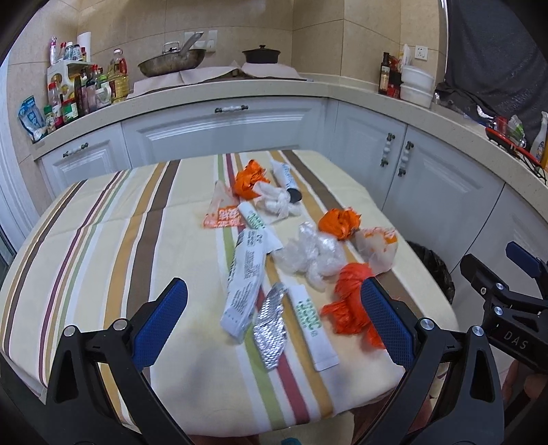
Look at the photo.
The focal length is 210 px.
In the real scene, the small orange bag at (339, 223) and the black pot at (261, 55) are separated by 93.1 cm, point to point.
The actual distance between the wok at (170, 63) and the tube at (286, 178) is close to 73.9 cm.
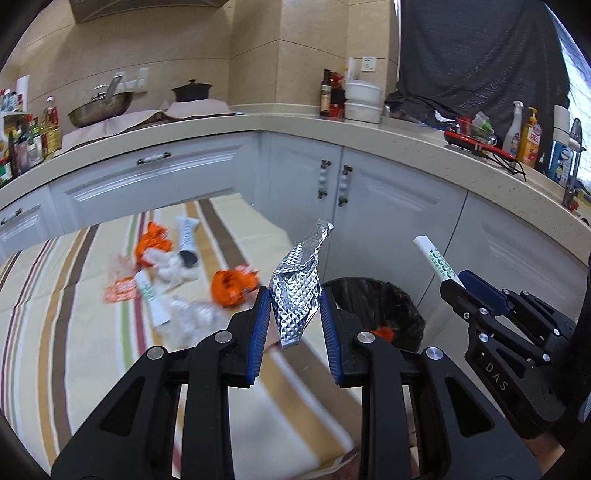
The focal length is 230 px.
In the real scene, the point at (430, 333) and the orange bag at (231, 286) are separated by 56.1 cm, point to point.
The actual distance between the point at (183, 189) and the bin at (373, 299) is close to 69.3 cm.
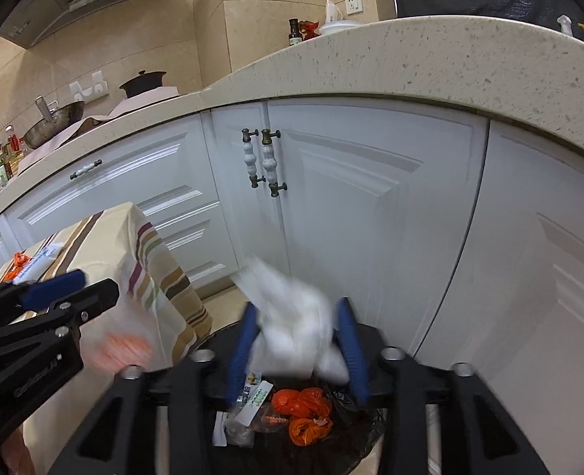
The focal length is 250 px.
In the real scene, the blurred white crumpled wad at (293, 322) and the point at (507, 236) are separated by 16.2 cm, point to point.
The actual distance between the point at (483, 278) and the point at (270, 245) is close to 50.5 cm.
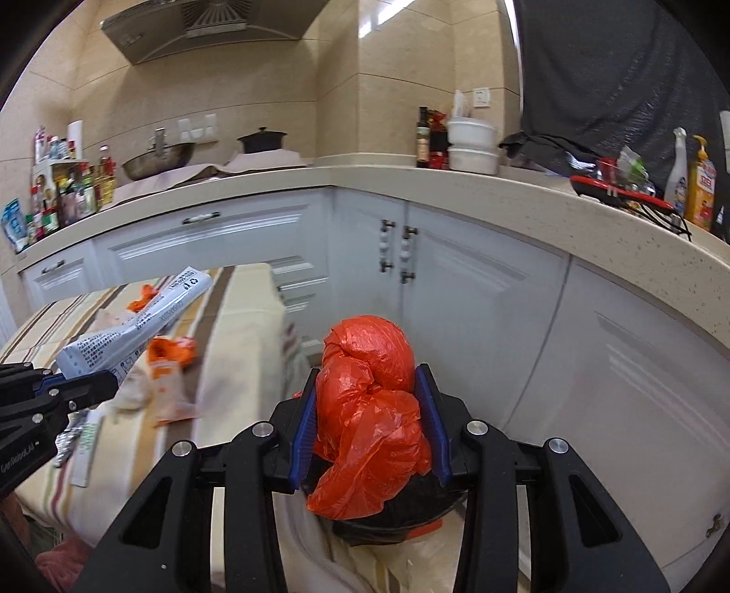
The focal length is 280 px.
In the real scene, the point at (452, 345) and the bag at (370, 402) are separated by 42.9 cm, point to point.
The actual distance between the point at (443, 299) and the point at (284, 104) is close to 122.9 cm.
